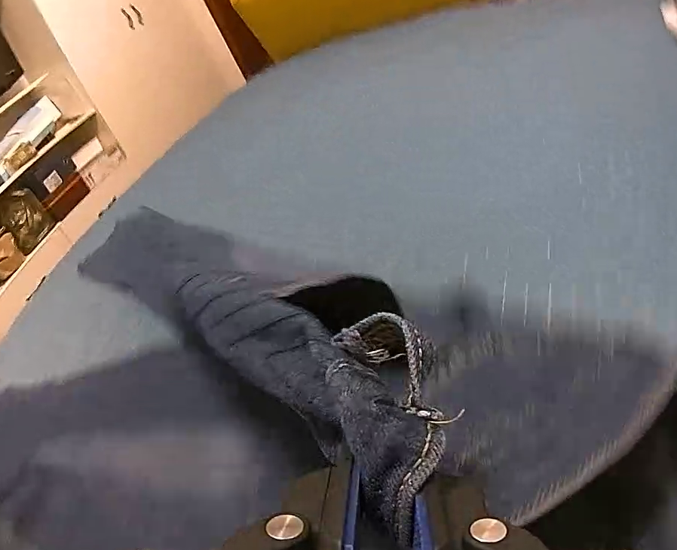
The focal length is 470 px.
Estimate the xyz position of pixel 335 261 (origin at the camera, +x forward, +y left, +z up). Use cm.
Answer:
(45.7, 0.3, 1.3)

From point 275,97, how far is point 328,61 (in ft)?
0.827

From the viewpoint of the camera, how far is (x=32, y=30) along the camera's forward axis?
1.676 metres

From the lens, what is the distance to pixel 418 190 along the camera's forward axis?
500 millimetres

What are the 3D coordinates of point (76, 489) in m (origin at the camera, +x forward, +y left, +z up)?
(0.348, 0.247, -0.186)

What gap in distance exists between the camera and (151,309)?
53.9 centimetres

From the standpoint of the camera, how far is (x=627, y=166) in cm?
38.7

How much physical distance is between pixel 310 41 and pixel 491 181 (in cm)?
146.0

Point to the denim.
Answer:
(243, 322)

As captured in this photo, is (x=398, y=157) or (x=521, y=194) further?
(x=398, y=157)

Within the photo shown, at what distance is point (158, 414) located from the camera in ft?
1.234

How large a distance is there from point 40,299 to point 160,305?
0.528 metres

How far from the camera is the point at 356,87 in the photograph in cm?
93.8

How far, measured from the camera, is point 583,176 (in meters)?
0.402

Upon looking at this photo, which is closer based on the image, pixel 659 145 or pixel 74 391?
pixel 659 145

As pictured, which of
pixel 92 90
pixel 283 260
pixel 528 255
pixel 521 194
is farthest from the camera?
pixel 92 90

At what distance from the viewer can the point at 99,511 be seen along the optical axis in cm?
31.4

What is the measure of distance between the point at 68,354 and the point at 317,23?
1.472m
